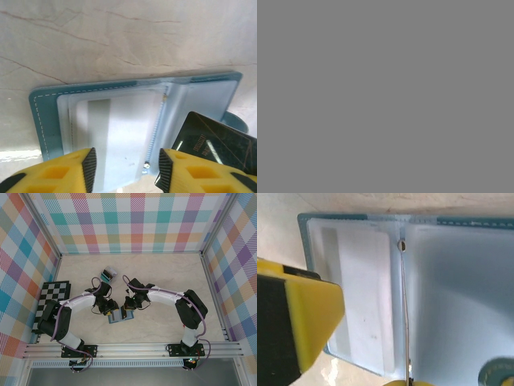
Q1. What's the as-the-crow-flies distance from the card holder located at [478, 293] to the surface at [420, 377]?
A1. around 65 millimetres

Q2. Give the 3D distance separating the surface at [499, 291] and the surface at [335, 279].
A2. around 99 millimetres

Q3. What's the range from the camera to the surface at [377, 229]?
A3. around 138 millimetres

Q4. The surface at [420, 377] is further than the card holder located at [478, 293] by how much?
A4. around 39 millimetres

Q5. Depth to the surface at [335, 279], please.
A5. around 170 millimetres

